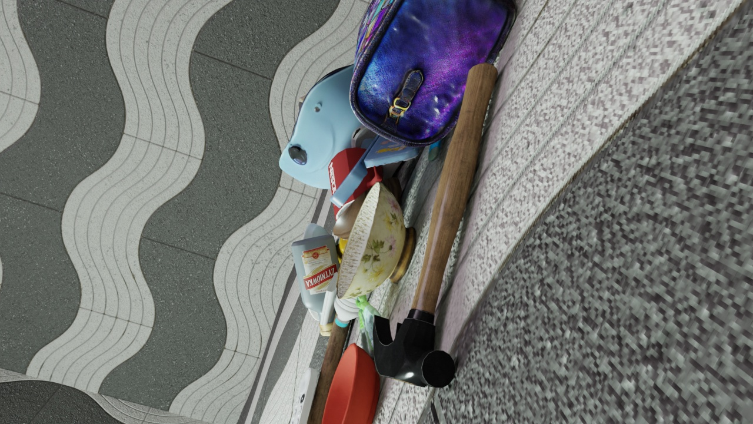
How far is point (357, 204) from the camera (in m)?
0.74
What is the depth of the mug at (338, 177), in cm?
86.1
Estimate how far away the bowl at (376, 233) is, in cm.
64.6
